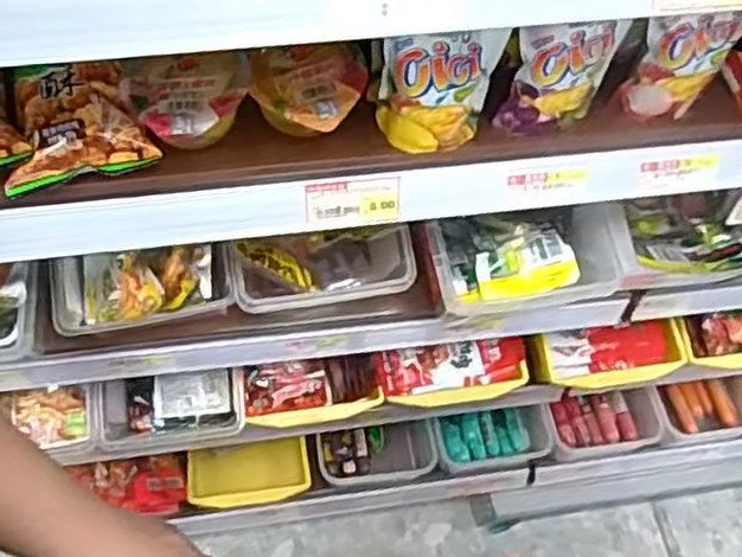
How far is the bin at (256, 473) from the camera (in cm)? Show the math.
Endpoints: (186, 486), (310, 465)
Physical size ≈ 18.0 cm
Apparent size = √((310 - 186)² + (486 - 465)²) = 126 px
Focal length ≈ 790 px
Depth = focal length · physical size / apparent size = 790 · 18.0 / 126 = 112.9 cm
